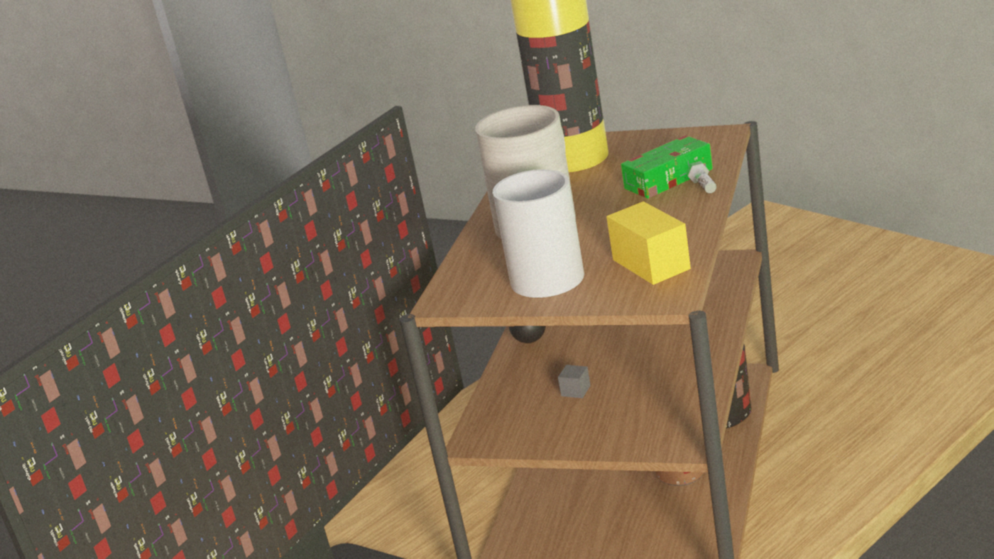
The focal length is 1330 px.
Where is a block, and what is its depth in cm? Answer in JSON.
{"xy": [648, 242], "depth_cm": 114.6}
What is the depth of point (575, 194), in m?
1.36
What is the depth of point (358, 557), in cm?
139.4
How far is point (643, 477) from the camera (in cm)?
143.3
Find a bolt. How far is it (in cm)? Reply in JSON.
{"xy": [701, 176], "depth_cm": 130.9}
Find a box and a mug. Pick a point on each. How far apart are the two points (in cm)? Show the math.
Box: pixel (664, 166), depth ≈ 131.7 cm
Mug: pixel (539, 233), depth ≈ 115.0 cm
Offset in the image plane ≈ 14.8 cm
Depth offset = 131.7 - 115.0 = 16.7 cm
Distance = √(offset in the image plane² + depth offset²) = √(14.8² + 16.7²) = 22.3 cm
